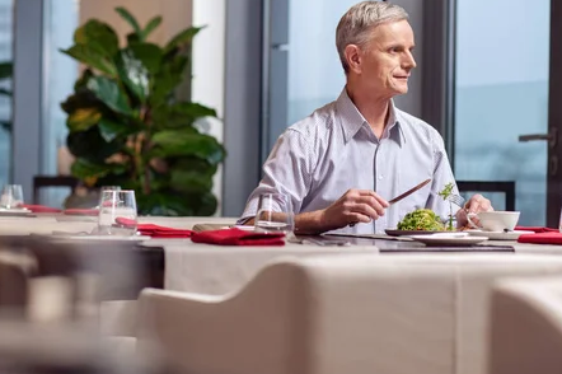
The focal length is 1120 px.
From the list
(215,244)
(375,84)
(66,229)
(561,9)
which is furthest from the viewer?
(561,9)

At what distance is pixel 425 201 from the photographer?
11.7 feet

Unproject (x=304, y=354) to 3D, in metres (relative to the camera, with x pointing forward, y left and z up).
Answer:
(1.80, -0.04, -0.27)

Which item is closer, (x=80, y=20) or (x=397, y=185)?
(x=397, y=185)

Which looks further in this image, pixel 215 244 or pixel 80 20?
pixel 80 20

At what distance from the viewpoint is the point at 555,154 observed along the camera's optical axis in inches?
189

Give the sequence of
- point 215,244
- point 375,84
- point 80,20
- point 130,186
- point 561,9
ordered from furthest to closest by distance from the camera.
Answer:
1. point 80,20
2. point 130,186
3. point 561,9
4. point 375,84
5. point 215,244

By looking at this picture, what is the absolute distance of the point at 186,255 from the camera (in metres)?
2.24

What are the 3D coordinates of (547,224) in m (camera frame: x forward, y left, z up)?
(4.82, -1.15, -0.16)

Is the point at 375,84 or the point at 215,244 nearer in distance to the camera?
the point at 215,244

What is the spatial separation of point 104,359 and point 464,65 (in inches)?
195

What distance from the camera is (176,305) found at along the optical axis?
7.02ft

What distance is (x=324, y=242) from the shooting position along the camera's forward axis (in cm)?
251

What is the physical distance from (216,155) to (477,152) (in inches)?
70.7

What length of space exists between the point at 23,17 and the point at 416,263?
834cm

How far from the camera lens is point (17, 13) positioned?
9.70m

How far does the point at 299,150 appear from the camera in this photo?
342 centimetres

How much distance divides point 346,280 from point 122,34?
605cm

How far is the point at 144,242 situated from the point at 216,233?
6.2 inches

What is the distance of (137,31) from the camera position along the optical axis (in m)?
6.85

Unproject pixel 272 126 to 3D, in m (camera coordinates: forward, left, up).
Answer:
(6.85, 0.05, 0.37)

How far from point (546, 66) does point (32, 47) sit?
19.3ft

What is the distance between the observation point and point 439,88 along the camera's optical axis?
5.56 m
